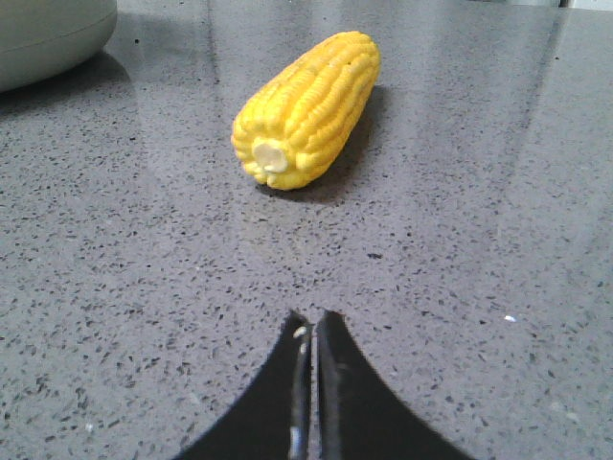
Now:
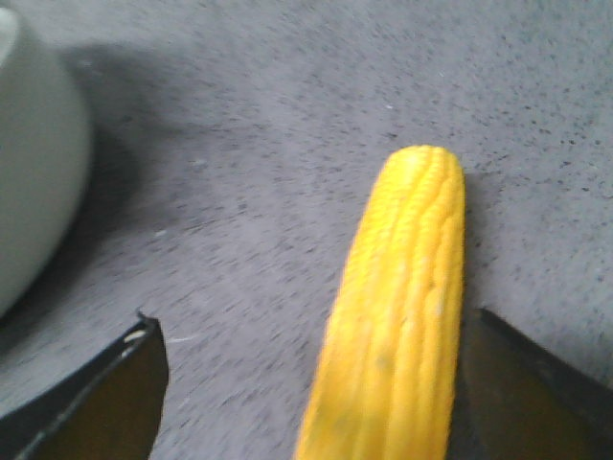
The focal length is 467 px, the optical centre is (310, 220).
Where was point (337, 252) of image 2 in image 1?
hidden
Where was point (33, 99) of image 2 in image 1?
out of view
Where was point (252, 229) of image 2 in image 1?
[222, 89]
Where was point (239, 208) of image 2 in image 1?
[214, 81]
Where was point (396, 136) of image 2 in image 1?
hidden
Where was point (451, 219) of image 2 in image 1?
[368, 55]
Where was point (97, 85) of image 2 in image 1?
[116, 29]
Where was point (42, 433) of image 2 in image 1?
on the gripper
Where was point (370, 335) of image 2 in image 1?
[304, 64]
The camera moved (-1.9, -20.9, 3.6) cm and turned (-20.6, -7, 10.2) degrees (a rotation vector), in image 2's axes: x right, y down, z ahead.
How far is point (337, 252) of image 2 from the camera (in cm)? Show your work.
Match in image 1: hidden, so can't triangulate
Depth by eye ~ 24.6 cm
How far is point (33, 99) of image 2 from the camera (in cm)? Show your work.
Match in image 1: out of view, so can't triangulate
Depth by eye ~ 22.9 cm
